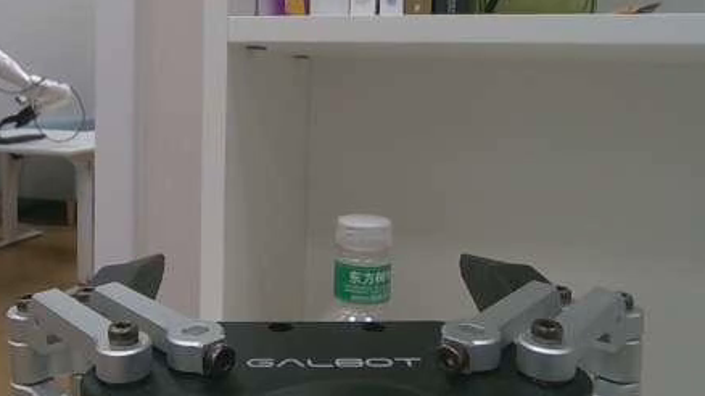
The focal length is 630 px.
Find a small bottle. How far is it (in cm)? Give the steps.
Location: (362, 272)
Edge pixels: (333, 266), (390, 271)
Size in pixels = sqrt((390 - 333)^2 + (271 - 266)^2) = 57 px
Actual size ≈ 4.1 cm
Distance from the camera = focal length * actual size / size in pixels = 630 * 4.1 / 57 = 45.3 cm
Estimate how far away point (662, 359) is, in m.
0.578
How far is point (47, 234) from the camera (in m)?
4.058
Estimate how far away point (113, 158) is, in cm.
73.0
